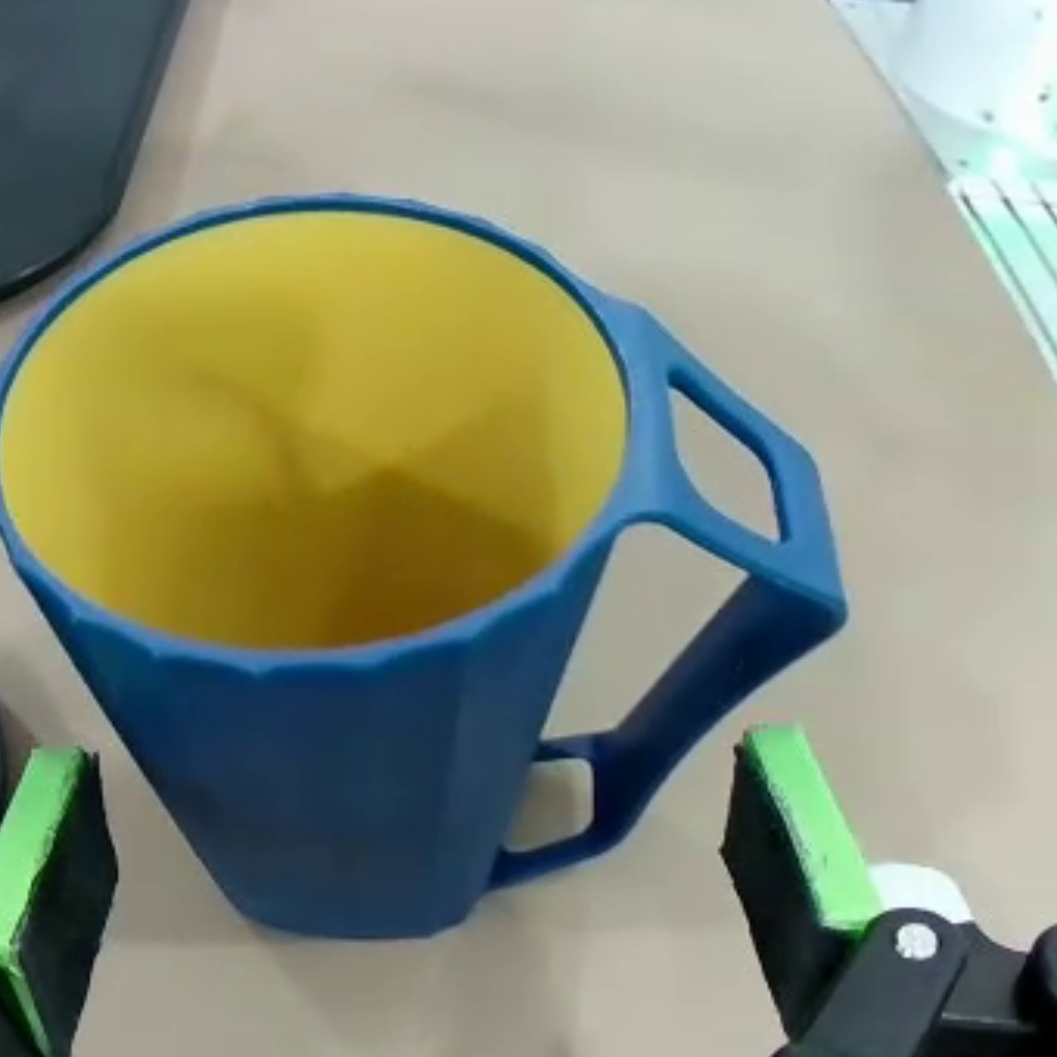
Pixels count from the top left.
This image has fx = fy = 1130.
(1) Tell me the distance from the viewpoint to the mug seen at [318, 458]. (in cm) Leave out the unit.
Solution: 18.3
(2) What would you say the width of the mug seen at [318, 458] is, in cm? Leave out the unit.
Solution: 8.4
